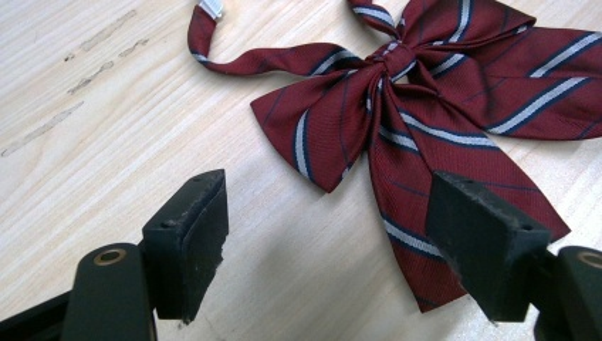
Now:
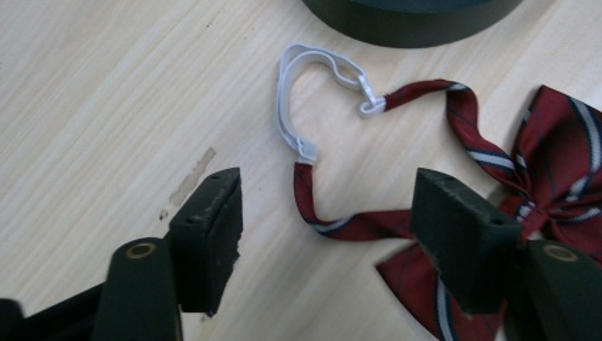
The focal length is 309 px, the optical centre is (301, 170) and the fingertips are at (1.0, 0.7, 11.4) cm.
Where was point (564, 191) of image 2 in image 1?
[432, 38]
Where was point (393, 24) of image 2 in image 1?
out of view
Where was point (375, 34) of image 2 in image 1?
out of view
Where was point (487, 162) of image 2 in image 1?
[368, 14]
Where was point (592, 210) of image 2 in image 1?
[457, 55]
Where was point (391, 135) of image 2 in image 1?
[294, 8]
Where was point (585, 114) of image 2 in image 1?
out of view
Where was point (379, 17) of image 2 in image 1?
out of view
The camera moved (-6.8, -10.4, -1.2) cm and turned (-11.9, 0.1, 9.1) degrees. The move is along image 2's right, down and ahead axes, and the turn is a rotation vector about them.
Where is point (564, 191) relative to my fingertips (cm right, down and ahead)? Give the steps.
In image 1: (432, 38)
Lens distortion: small
Corrected for the turn = (432, 38) rotated by (11.9, -0.1, -9.1) degrees = (418, -69)
Shift in y = -69 - 191 = -260 px
Pixels from centre = -69 - 170 = -239 px
Depth = (focal length × move down - pixels from centre × move ahead) / shift = (309 × (-10.4) - (-239) × (-1.2)) / (-260) = (-3213.6 - 286.8) / (-260) = -3500.4 / (-260) = 13.5 cm
Right of the camera = (x - centre x) × depth / focal length = (564 - 301) × 13.5 / 309 = 11.5 cm
Down from the camera = (y - centre y) × depth / focal length = (191 - 170) × 13.5 / 309 = 0.9 cm
From the fingertips = (right, down, depth) - fingertips = (11.5, 0.9, 13.5) - (1.0, 0.7, 11.4) = (10.5, 0.2, 2.1) cm
If I closed now, would that point be between the fingertips? no
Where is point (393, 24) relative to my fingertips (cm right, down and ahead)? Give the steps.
In image 1: out of view, so can't triangulate
Depth by eye ≈ 14.9 cm
Right of the camera = (x - centre x) × depth / focal length = (393 - 301) × 14.9 / 309 = 4.4 cm
Down from the camera = (y - centre y) × depth / focal length = (24 - 170) × 14.9 / 309 = -7.0 cm
From the fingertips = (right, down, depth) - fingertips = (4.4, -7.0, 14.9) - (1.0, 0.7, 11.4) = (3.4, -7.7, 3.5) cm
If I closed now, would that point be between the fingertips? no
